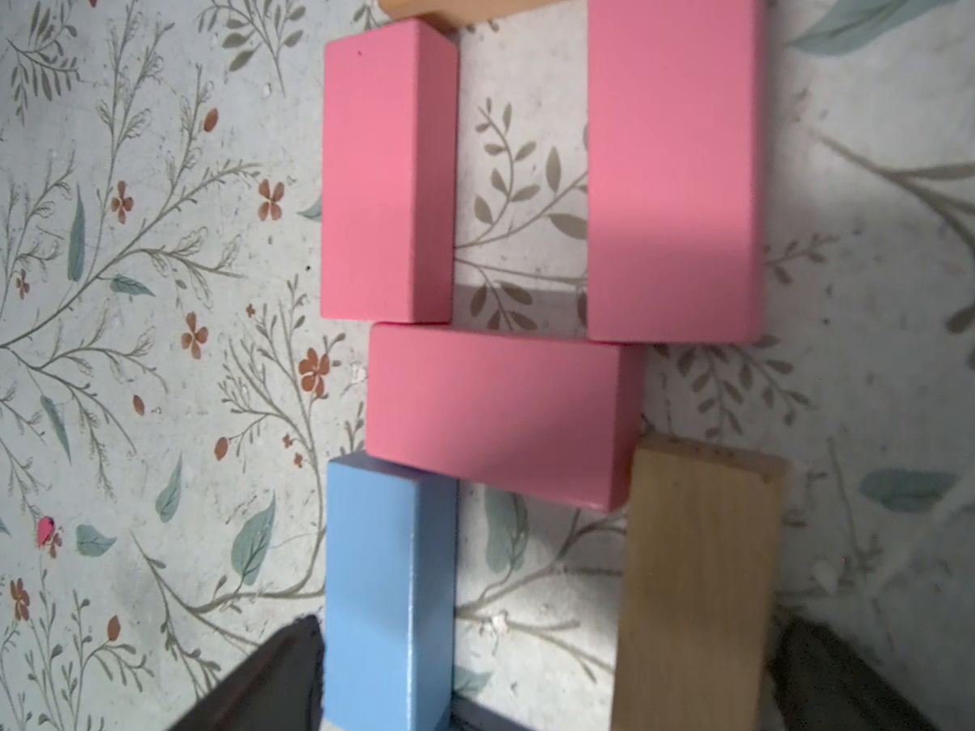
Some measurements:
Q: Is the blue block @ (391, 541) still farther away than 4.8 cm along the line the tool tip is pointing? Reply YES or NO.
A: NO
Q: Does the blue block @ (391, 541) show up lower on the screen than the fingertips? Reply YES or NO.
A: NO.
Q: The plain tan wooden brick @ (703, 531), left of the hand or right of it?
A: Relative to the end effector, the plain tan wooden brick @ (703, 531) falls on the right.
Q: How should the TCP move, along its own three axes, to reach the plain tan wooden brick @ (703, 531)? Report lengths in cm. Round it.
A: The hand-frame displacement from the fingertips to the plain tan wooden brick @ (703, 531) is 2 cm right, 2 cm up and 1 cm forward.
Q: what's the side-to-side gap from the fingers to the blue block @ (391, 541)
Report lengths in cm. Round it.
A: To be in line with the blue block @ (391, 541), the fingertips should slide 4 cm left.
